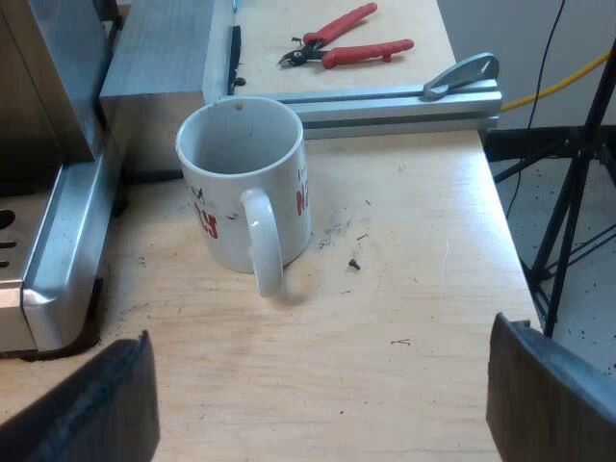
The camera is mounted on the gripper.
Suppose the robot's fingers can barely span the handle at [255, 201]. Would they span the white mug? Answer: No
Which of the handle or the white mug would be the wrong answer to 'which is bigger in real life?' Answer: The handle
